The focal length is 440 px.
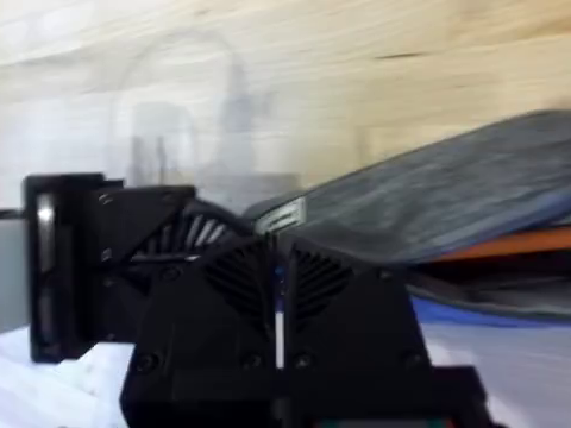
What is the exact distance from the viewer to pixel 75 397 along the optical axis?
48.3 cm

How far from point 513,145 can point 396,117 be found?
0.084 metres

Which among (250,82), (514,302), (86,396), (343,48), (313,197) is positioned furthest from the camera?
(86,396)

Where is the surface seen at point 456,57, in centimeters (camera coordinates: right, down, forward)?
(10.5, -9.6, 26.9)

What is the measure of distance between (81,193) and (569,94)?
0.270 meters

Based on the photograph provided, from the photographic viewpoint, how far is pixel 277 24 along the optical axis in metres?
0.329

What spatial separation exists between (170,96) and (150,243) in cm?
19.5

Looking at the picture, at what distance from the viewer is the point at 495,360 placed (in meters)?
0.270

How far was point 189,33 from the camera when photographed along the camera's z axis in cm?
37.1

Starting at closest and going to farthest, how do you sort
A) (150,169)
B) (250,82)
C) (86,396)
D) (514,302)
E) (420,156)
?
(514,302) < (420,156) < (250,82) < (150,169) < (86,396)

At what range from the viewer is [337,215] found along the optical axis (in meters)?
0.246

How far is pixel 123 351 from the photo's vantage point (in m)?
0.440

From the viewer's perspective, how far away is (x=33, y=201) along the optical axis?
0.219m

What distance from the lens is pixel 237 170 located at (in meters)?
0.356

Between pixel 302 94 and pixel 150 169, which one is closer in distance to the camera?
pixel 302 94

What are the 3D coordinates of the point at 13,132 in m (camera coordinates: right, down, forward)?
(-0.326, -0.098, 0.513)

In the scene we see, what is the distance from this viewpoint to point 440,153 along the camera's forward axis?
9.44 inches

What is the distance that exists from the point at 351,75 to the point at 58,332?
0.241 meters

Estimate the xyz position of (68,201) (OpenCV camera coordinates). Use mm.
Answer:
(-113, -7, 223)

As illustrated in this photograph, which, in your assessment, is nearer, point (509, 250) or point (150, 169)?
point (509, 250)

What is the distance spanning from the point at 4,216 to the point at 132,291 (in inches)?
3.25

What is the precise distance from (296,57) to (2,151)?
413 millimetres

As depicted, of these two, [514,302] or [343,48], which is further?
[343,48]
